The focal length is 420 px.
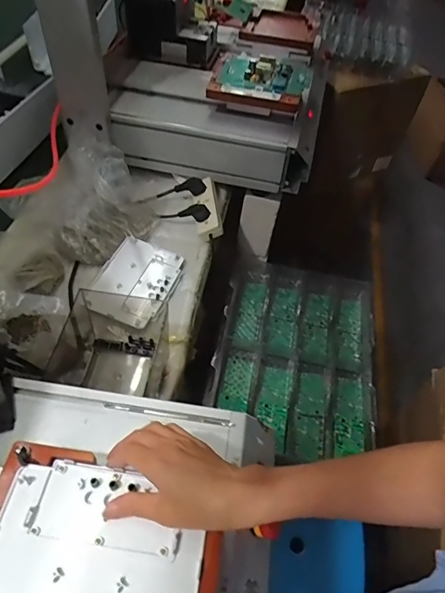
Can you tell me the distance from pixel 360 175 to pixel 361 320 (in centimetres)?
77.3

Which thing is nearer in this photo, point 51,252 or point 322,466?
point 322,466

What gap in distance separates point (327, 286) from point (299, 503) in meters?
0.790

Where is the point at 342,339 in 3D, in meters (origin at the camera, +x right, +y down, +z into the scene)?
(0.286, 0.103, 1.010)

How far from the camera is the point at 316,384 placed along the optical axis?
3.086 ft

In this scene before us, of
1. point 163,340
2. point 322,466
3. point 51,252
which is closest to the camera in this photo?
point 322,466

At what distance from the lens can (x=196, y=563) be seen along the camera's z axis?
37.8 centimetres

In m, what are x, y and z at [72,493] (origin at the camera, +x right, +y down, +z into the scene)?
(-0.144, 0.190, 0.407)

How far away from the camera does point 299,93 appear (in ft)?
2.840

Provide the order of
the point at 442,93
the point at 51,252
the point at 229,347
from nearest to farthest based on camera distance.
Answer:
the point at 51,252 → the point at 229,347 → the point at 442,93

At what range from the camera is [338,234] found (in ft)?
6.695

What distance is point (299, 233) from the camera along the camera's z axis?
2.042 metres

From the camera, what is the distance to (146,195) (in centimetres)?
100.9

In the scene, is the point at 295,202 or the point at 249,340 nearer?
the point at 249,340

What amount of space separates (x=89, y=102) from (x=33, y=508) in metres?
0.759

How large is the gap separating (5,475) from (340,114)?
4.561 feet

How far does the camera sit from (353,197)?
181.8cm

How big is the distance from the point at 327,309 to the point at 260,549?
2.246 feet

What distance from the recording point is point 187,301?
0.812m

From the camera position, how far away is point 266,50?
1.057 meters

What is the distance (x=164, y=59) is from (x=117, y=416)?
2.881 feet

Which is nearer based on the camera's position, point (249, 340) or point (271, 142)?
point (271, 142)

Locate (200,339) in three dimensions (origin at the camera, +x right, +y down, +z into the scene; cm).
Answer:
(-5.4, 10.7, 105.3)
